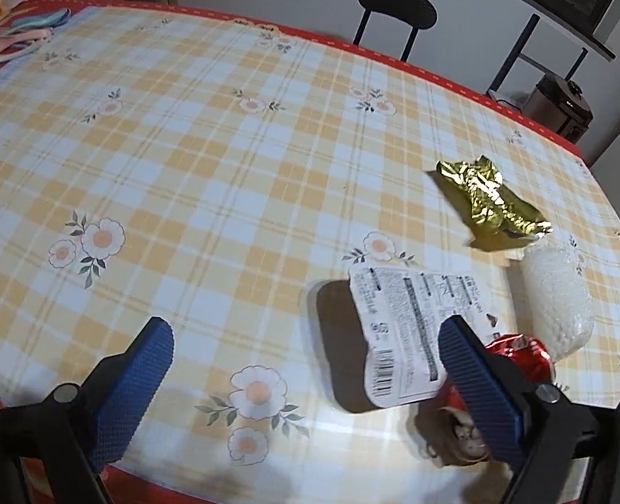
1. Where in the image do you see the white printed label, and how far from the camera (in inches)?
[397, 332], 9 inches
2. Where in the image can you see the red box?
This image doesn't seem to have a red box in it.
